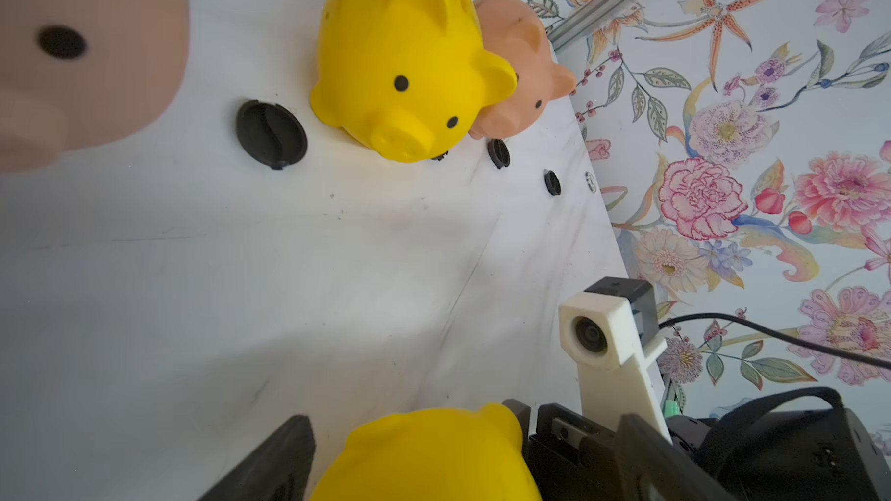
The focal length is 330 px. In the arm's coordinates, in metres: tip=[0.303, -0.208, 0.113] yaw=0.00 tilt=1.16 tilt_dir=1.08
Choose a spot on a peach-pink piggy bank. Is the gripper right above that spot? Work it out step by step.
Peach-pink piggy bank: pixel (511, 26)
Where the gripper would land: (307, 433)
Error right in the image ≈ 0.059 m
Error up in the image ≈ 0.261 m
Image right, in the arm's axes = (cos(yaw), sin(yaw)) = (cos(0.00), sin(0.00)) = (1.000, 0.000)
Image up, in the arm's axes = (-sin(yaw), cos(yaw)) = (0.000, 1.000)
Move = error right * image right + error up * image up = 0.059 * (1.000, 0.000) + 0.261 * (0.000, 1.000) = (0.059, 0.261) m
Target = tip + move = (0.303, -0.208) + (0.059, 0.261) = (0.362, 0.053) m
Length of the move = sqrt(0.059^2 + 0.261^2) = 0.268 m
Lined up (within 0.02 m)? 0.268 >= 0.02, so no
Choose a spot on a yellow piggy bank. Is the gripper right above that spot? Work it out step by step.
Yellow piggy bank: pixel (409, 77)
Where the gripper would land: (307, 433)
Error right in the image ≈ -0.016 m (measured in the arm's xy plane; from this camera angle, the point appears right of the landing spot)
Error up in the image ≈ 0.149 m
Image right, in the arm's axes = (cos(yaw), sin(yaw)) = (cos(0.00), sin(0.00)) = (1.000, 0.000)
Image up, in the arm's axes = (-sin(yaw), cos(yaw)) = (0.000, 1.000)
Move = error right * image right + error up * image up = -0.016 * (1.000, 0.000) + 0.149 * (0.000, 1.000) = (-0.016, 0.149) m
Target = tip + move = (0.303, -0.208) + (-0.016, 0.149) = (0.287, -0.059) m
Length of the move = sqrt((-0.016)^2 + 0.149^2) = 0.150 m
Lined up (within 0.02 m)? 0.150 >= 0.02, so no
